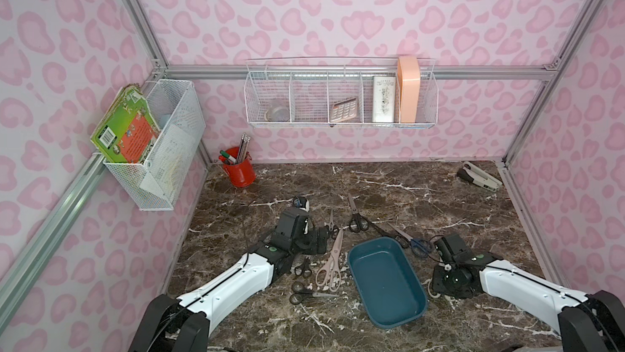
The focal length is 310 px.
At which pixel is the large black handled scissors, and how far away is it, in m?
(358, 223), 1.047 m
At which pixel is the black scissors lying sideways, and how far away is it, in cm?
(296, 297), 89.1 cm
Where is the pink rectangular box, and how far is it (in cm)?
(409, 78), 82.4 cm
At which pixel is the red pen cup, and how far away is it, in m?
(242, 173), 1.134 m
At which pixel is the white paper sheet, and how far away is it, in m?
(177, 150), 0.887 m
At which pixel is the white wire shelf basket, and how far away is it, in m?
(363, 92), 0.904 m
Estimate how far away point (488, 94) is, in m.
1.060
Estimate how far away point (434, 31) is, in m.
0.904
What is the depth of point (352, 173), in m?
1.198
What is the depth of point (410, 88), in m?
0.843
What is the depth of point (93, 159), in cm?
69.3
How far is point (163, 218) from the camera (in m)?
1.004
